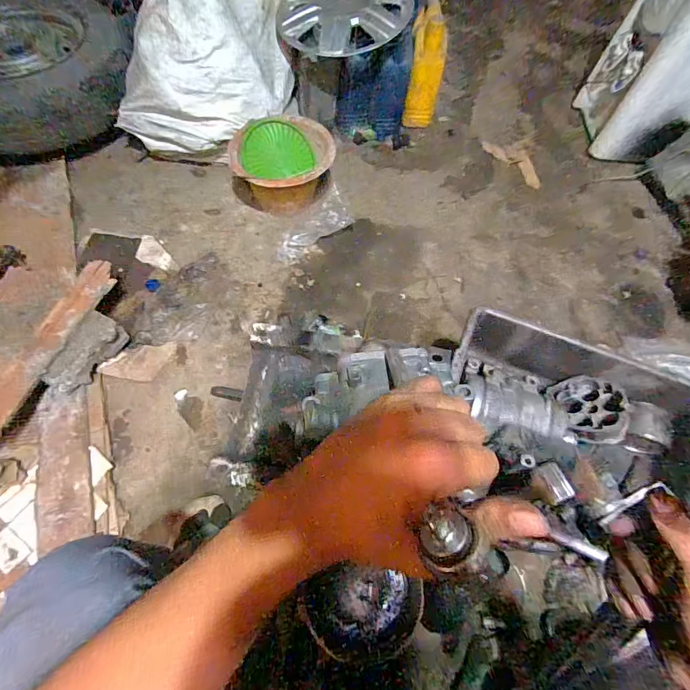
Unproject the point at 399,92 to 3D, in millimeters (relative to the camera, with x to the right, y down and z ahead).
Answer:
(155, -728, 1109)

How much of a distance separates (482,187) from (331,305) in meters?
0.59

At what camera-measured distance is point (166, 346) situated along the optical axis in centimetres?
85.4

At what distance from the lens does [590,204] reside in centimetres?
114.1

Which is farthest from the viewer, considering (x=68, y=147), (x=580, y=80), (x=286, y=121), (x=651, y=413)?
(x=580, y=80)

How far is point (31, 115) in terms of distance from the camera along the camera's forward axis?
3.298ft

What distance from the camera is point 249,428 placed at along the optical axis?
1.376 ft

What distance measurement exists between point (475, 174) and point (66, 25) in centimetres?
119.8

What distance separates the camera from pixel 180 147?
3.326 feet

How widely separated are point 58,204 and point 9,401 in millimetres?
574

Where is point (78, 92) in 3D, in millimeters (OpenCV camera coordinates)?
(-753, -715, 1040)

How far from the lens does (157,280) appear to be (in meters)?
0.90

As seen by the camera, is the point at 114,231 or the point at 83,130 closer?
the point at 114,231

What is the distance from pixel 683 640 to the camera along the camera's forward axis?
0.924ft

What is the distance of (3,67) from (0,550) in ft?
3.78

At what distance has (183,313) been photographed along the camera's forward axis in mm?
886

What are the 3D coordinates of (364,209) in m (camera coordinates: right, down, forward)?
(0.051, -0.376, 1.074)

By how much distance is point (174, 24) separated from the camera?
824mm

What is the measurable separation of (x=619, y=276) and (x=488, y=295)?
1.076ft

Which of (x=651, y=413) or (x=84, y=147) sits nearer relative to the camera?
(x=651, y=413)

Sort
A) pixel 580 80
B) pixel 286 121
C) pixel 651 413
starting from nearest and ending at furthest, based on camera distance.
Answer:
1. pixel 651 413
2. pixel 286 121
3. pixel 580 80

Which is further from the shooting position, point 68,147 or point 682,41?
point 68,147

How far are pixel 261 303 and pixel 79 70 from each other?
0.86 metres
